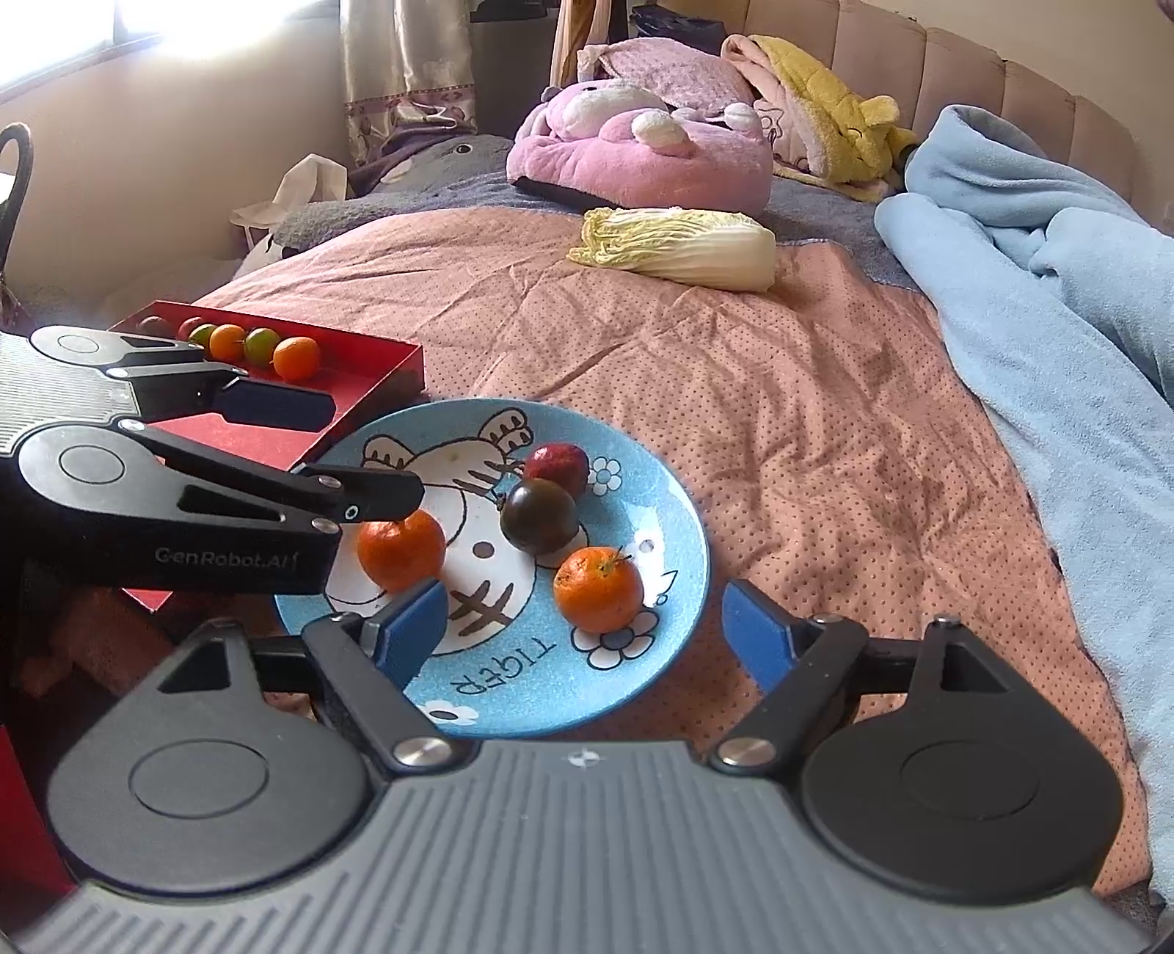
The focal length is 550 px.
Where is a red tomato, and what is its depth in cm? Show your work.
Pixel: (556, 464)
Endpoints: (531, 452), (587, 478)
Size in pixels = √((587 - 531)² + (478 - 452)²) = 62 px
Real size ≈ 3.2 cm
Distance from the camera = focal length · real size / size in pixels = 550 · 3.2 / 62 = 28.4 cm
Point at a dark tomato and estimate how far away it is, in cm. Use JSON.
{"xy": [540, 516], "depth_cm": 25.8}
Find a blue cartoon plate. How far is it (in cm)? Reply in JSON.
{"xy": [661, 661], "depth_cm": 20.1}
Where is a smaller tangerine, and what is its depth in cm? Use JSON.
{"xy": [599, 589], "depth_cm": 22.4}
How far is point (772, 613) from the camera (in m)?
0.109
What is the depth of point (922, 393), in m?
0.407
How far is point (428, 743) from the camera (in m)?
0.057
